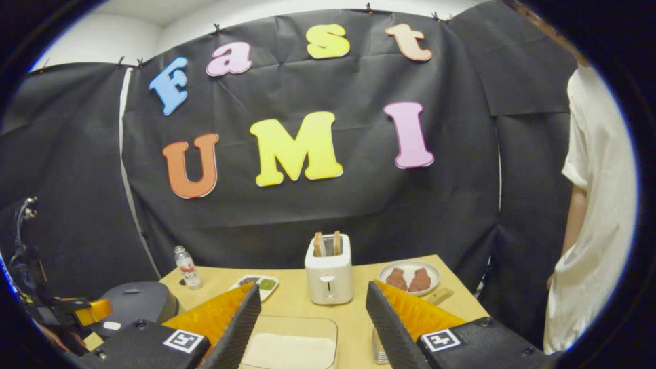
the rice container at (291, 357) depth from viewpoint: 12.3 inches
distance camera to the spot at (321, 126): 34.0 inches
the spot at (179, 283) / the rice container at (291, 357) distance: 24.0 inches
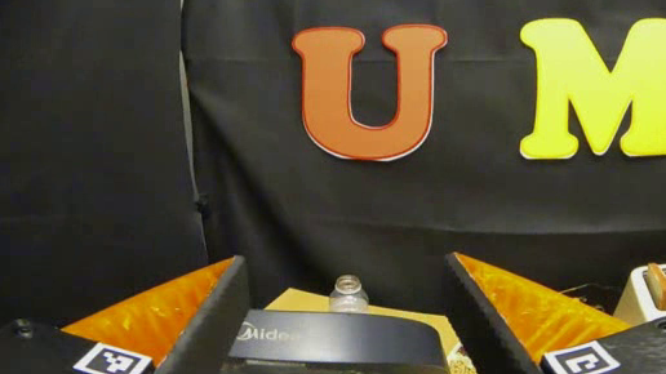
the spot at (72, 67) depth from viewpoint: 26.1 inches
distance camera to the spot at (305, 168): 33.2 inches
the spot at (72, 67) / the spot at (305, 168) distance: 20.8 inches
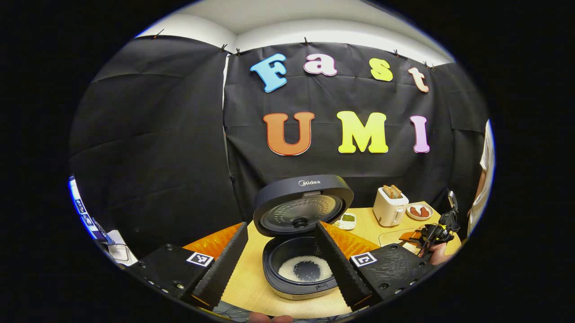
the rice cooker at (302, 269) depth from viewpoint: 12.1 inches
distance camera to the white toaster at (390, 206): 19.2 inches
the white toaster at (390, 206) / the rice cooker at (302, 269) distance: 18.3 inches
